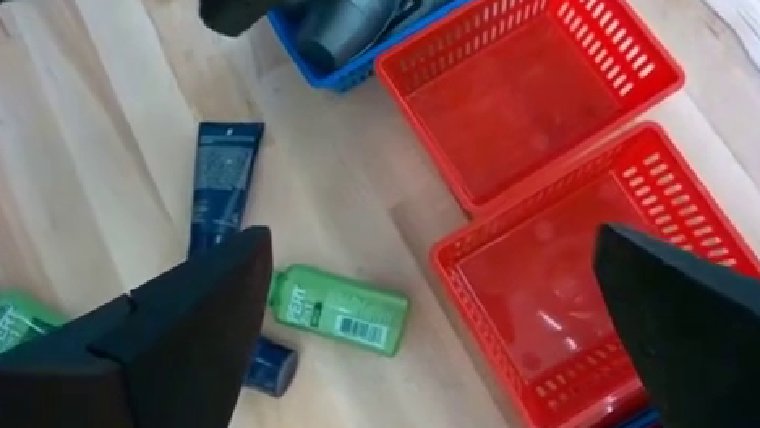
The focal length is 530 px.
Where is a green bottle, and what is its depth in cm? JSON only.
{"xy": [337, 312], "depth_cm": 31.4}
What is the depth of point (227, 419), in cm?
8.6
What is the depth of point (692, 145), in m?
0.356
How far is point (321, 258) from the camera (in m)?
0.351
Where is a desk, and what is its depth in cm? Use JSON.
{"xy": [60, 104], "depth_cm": 38.4}
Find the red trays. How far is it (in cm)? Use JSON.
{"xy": [529, 70], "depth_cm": 37.1}
